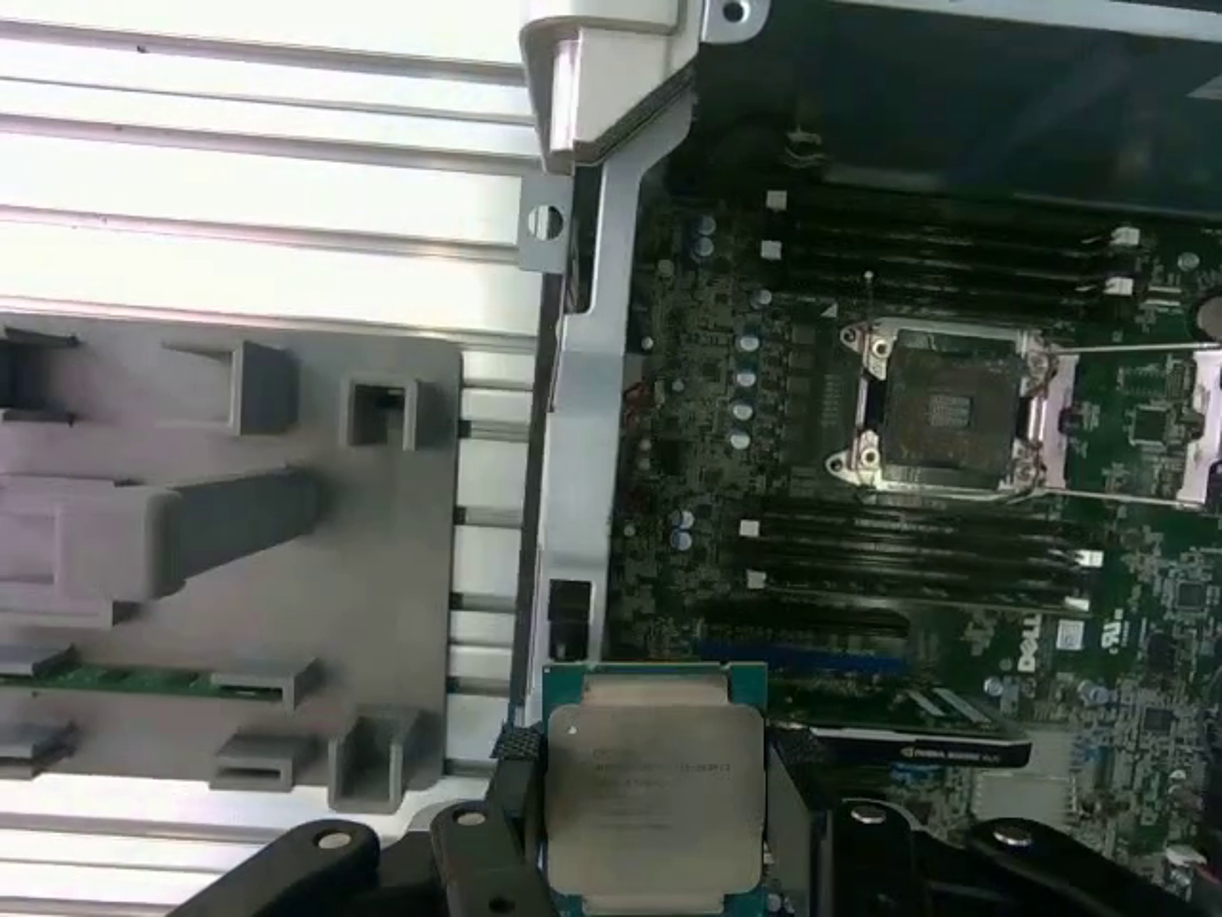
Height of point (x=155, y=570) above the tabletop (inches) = 6
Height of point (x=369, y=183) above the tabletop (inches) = 0
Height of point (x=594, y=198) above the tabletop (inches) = 6
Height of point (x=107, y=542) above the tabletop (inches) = 6
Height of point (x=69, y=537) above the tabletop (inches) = 6
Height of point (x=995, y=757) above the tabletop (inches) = 3
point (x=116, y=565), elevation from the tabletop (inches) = 6
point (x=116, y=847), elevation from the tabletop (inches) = 0
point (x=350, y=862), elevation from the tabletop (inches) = 10
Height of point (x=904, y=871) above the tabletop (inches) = 10
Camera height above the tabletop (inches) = 13
